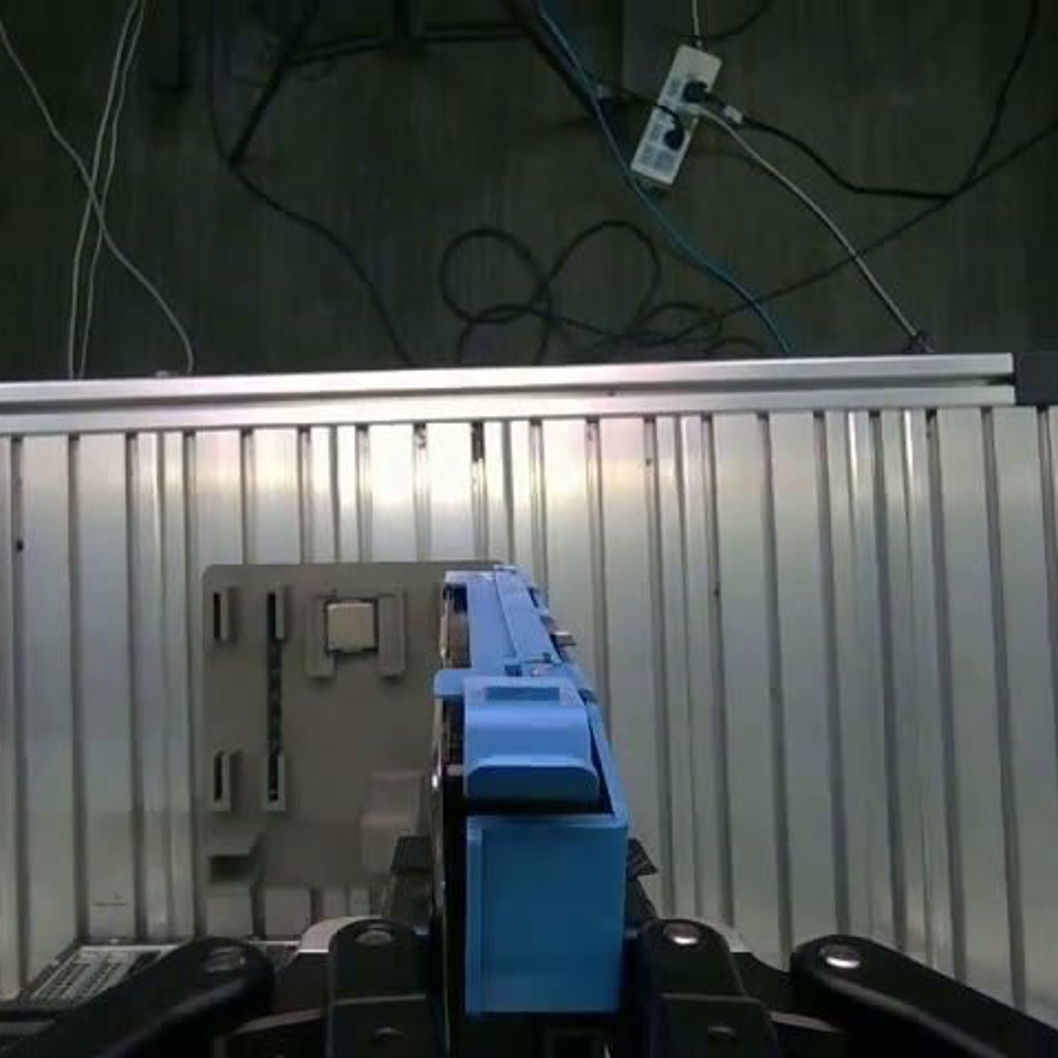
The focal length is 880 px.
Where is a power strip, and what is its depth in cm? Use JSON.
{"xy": [664, 144], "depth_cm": 145.5}
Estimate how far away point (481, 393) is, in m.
0.609
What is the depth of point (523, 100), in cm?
146.6
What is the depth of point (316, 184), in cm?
146.2
